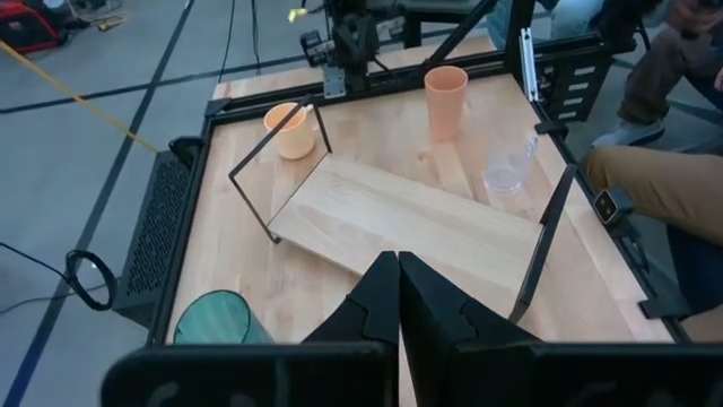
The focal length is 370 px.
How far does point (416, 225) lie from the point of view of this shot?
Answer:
Roughly 58.0 cm.
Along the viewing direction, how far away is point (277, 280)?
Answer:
Roughly 60.2 cm.
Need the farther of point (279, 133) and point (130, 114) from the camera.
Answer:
Point (130, 114).
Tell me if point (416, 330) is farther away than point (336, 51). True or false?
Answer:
False.
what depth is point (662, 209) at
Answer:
Roughly 79.5 cm.
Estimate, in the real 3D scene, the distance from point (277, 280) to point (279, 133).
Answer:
Roughly 28.2 cm.
